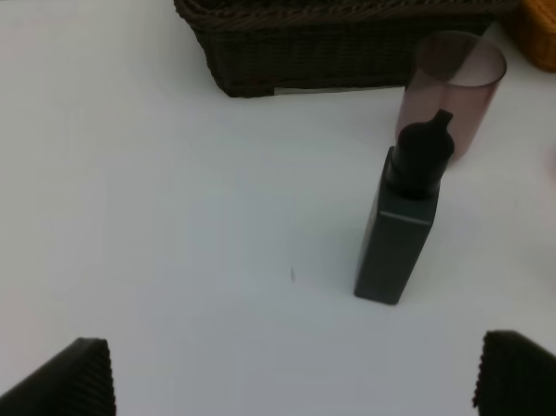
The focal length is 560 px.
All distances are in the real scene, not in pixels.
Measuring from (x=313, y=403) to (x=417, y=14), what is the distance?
307 mm

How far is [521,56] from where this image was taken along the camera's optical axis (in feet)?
1.956

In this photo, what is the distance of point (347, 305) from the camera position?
1.341 feet

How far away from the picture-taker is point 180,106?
526 millimetres

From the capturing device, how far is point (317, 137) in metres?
0.510

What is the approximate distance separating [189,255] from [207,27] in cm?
18.5

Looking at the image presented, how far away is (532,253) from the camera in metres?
0.444

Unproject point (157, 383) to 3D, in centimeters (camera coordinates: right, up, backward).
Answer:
(-7.8, -11.4, -36.7)

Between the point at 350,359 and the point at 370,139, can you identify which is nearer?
the point at 350,359

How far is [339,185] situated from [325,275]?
90mm

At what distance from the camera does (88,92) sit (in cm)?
53.0

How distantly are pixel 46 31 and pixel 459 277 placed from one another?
0.465m

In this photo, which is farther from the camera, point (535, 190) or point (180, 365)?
point (535, 190)

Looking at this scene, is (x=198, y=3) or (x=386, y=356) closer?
(x=386, y=356)

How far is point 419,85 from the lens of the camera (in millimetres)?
440

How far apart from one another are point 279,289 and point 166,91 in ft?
0.772

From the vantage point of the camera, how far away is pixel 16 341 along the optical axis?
1.245 ft

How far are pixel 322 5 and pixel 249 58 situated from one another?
78mm

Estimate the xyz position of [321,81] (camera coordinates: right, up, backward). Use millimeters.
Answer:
(40, 118, -526)

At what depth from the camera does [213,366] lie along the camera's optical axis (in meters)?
0.376

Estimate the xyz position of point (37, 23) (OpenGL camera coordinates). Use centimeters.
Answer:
(-24.7, 19.0, -58.9)
